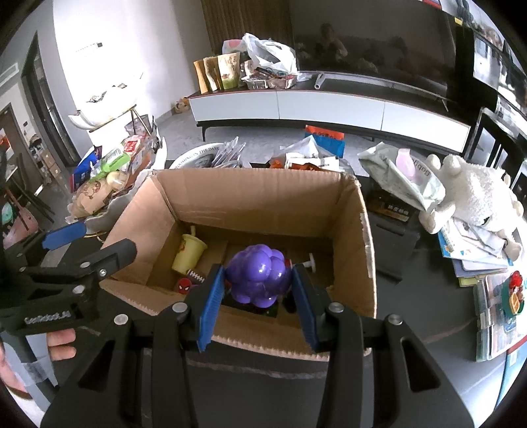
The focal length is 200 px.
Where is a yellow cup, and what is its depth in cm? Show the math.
Location: (193, 247)
Edges: (178, 250), (198, 260)
Span in the image = √((198 − 178)² + (260 − 250)²) = 22 px
Actual span ≈ 3.2 cm
Distance = focal length × actual span / span in the image = 200 × 3.2 / 22 = 29.1 cm
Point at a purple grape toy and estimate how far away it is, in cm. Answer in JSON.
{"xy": [259, 275], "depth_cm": 10.2}
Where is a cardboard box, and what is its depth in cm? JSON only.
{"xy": [300, 213], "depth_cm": 20.2}
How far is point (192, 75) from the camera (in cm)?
251.4
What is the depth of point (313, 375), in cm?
17.8
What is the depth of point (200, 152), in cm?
42.3
